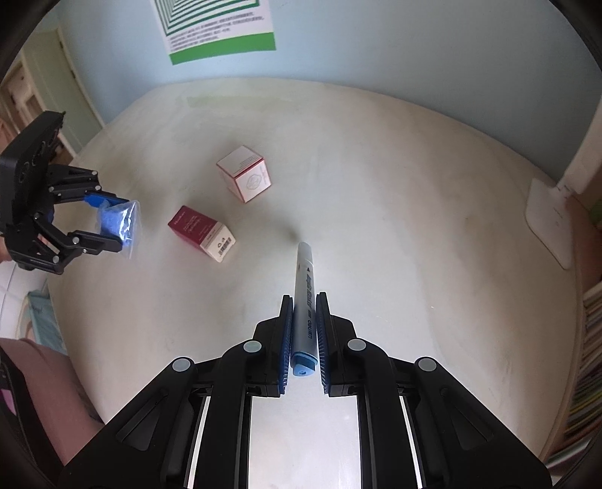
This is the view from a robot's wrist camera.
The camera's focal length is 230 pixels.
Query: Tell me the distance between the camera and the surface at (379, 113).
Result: 33.6 centimeters
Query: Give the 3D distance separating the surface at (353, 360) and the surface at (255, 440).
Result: 14.5 centimeters
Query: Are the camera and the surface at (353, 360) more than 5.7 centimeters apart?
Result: Yep
